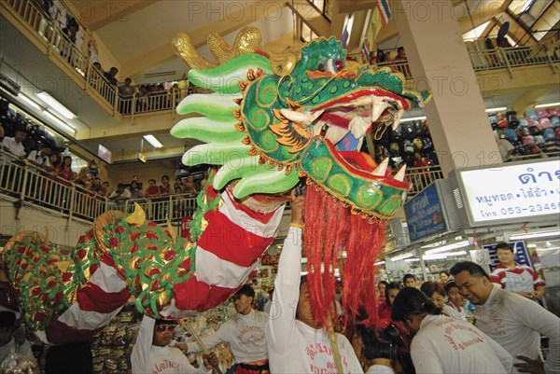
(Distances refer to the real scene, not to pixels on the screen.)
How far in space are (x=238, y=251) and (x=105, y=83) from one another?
936 cm

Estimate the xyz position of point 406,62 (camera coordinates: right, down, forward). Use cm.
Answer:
(323, -317, 941)

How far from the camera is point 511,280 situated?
11.5ft

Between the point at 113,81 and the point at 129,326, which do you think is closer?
the point at 129,326

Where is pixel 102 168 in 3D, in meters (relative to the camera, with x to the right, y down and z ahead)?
(-5.26, -0.55, 10.89)

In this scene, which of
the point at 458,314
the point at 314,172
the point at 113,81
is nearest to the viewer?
the point at 314,172

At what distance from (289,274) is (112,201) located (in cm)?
763

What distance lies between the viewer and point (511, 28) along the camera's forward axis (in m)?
12.4

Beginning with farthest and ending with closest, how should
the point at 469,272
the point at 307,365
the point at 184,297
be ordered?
1. the point at 469,272
2. the point at 307,365
3. the point at 184,297

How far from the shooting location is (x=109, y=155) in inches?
360

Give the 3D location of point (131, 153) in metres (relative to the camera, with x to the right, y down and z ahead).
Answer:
(-4.38, -0.99, 10.83)

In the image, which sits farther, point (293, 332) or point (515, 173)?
point (515, 173)

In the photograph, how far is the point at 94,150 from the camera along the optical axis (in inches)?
390

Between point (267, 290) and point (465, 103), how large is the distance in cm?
554

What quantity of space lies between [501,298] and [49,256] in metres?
2.76

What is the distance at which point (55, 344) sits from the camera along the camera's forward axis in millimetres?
2096

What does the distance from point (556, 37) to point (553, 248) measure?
28.4 ft

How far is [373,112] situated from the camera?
2.98 ft

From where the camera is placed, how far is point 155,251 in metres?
1.43

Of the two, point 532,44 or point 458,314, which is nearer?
point 458,314

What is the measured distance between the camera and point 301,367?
143 cm

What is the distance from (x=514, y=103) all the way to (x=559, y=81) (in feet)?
3.88

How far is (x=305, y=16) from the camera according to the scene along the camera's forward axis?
435 inches
